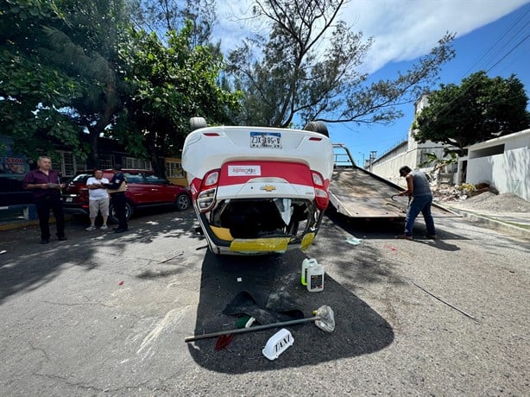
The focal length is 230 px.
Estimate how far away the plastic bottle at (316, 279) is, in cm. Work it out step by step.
Endpoints: (316, 264), (315, 292)
True span ≈ 32.8 cm
Apparent span = √((316 − 315)² + (292 − 264)²) = 28 px
Distance from the camera = focal length × true span / apparent span = 230 × 32.8 / 28 = 269.4 cm
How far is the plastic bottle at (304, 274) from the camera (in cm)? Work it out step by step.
Endpoints: (314, 258), (301, 284)
True span ≈ 34.7 cm
Apparent span = √((314 − 301)² + (284 − 258)²) = 29 px
Distance from the camera = focal length × true span / apparent span = 230 × 34.7 / 29 = 275.2 cm
